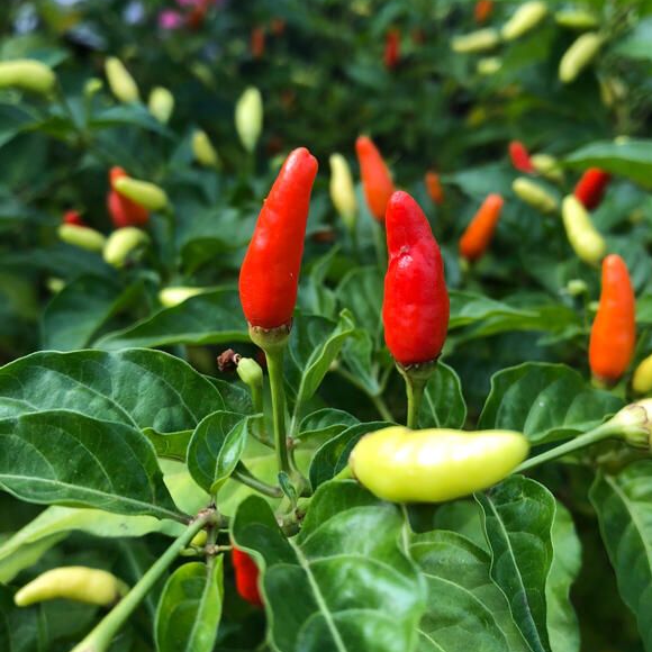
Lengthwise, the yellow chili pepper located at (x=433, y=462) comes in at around 30 mm.
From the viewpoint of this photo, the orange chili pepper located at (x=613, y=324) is 256 mm away.
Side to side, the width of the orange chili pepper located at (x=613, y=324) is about 9 mm.
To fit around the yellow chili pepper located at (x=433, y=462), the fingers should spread 12 mm.
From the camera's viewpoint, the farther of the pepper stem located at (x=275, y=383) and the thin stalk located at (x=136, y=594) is the pepper stem.
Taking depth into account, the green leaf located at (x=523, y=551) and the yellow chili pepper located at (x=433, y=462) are 39 mm apart.
